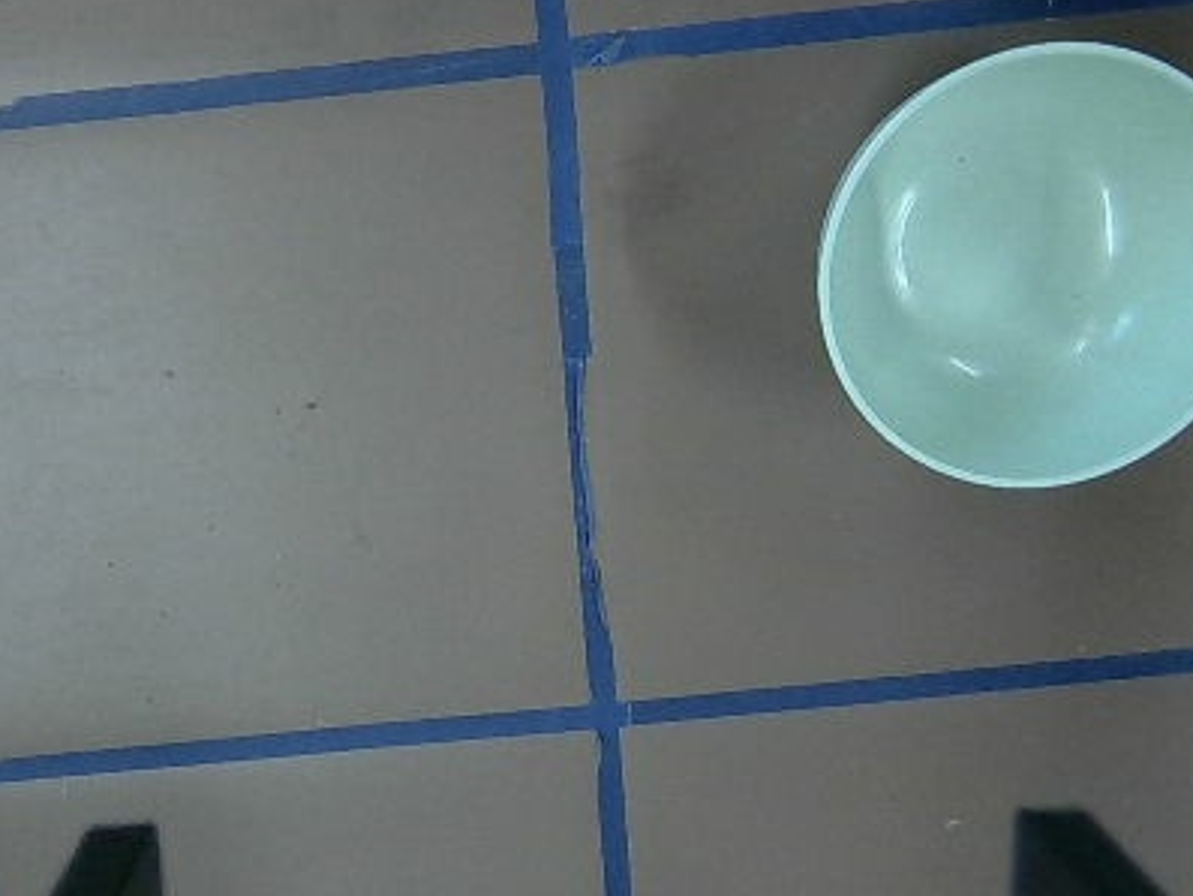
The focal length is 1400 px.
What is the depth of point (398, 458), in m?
0.492
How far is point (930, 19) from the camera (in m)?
0.452
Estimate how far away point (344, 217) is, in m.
0.468
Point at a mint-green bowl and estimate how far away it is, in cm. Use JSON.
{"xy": [1047, 236], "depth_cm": 46.2}
